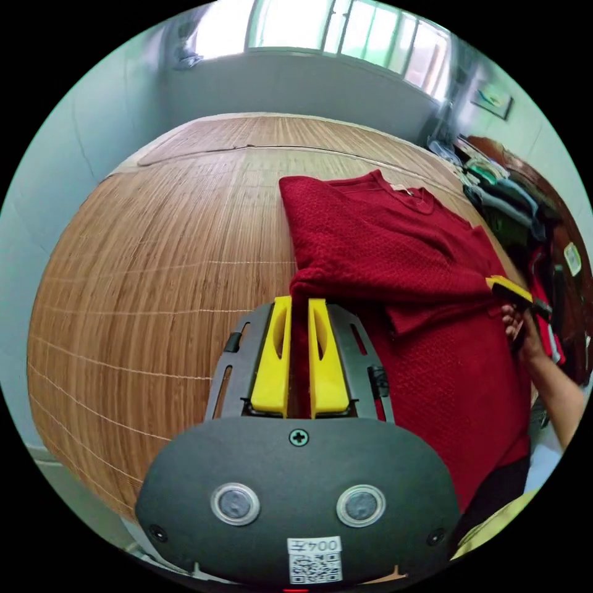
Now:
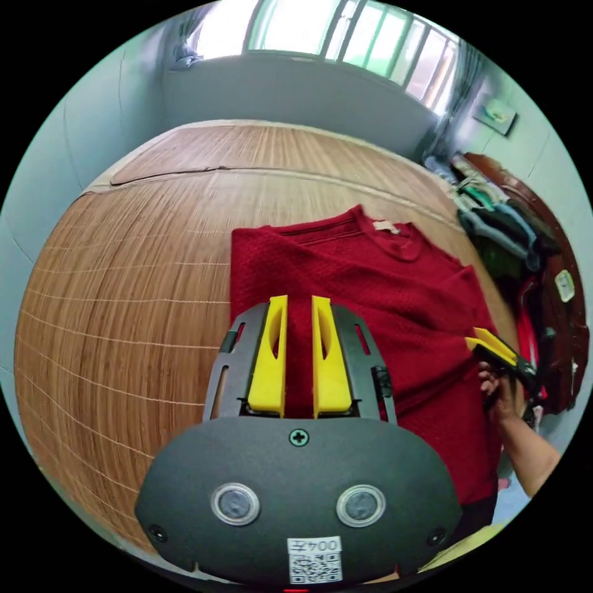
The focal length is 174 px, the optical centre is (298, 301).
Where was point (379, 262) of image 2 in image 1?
[400, 210]
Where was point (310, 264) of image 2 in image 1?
[345, 203]
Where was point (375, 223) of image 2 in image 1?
[392, 185]
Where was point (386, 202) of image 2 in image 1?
[397, 173]
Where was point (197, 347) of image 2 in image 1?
[253, 262]
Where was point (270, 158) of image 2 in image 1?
[290, 139]
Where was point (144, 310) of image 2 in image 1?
[194, 240]
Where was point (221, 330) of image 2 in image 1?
[275, 249]
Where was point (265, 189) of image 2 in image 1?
[294, 159]
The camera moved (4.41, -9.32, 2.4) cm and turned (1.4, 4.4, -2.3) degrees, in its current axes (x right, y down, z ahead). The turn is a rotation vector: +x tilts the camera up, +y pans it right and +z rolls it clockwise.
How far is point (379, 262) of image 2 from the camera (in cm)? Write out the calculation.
Match in image 1: (400, 210)
Lens distortion: too large to triangulate
Depth by eye ≈ 25.7 cm
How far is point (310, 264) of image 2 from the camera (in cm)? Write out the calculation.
Match in image 1: (345, 203)
Lens distortion: too large to triangulate
Depth by eye ≈ 22.2 cm
